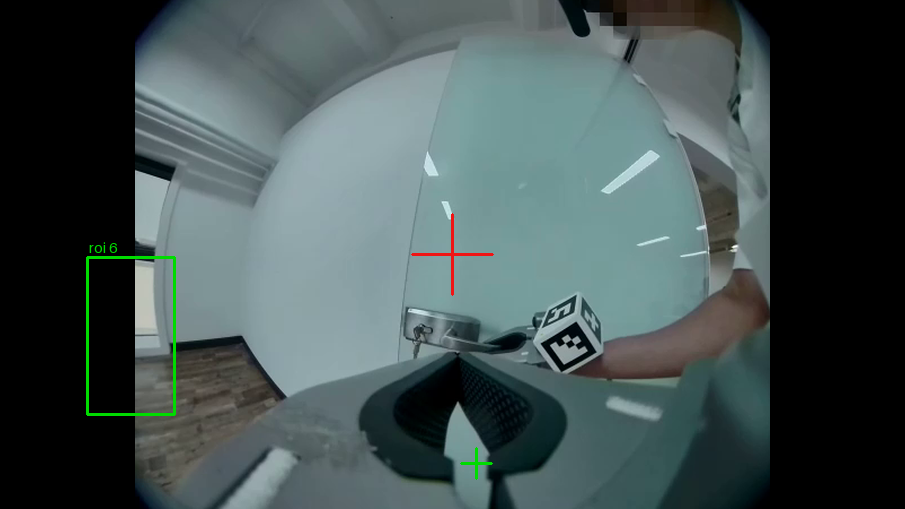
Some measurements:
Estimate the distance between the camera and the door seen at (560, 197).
around 13.1 inches

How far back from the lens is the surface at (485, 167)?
around 15.0 inches

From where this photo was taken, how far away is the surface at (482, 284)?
around 13.9 inches

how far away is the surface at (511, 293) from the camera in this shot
around 13.2 inches

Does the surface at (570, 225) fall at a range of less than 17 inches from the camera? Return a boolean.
true

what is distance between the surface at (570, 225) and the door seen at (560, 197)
around 2.6 inches

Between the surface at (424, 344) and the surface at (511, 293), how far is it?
around 8.8 inches

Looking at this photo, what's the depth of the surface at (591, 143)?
around 12.7 inches

